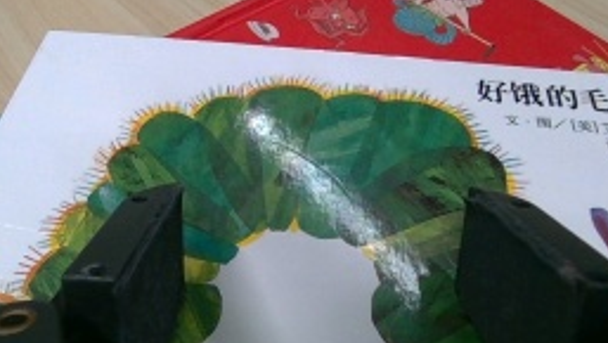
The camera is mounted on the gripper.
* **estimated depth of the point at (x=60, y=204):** 11.4 cm
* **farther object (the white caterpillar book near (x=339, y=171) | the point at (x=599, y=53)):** the point at (x=599, y=53)
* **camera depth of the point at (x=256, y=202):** 11.7 cm
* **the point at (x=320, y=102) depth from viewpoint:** 13.5 cm
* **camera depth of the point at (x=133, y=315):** 6.1 cm
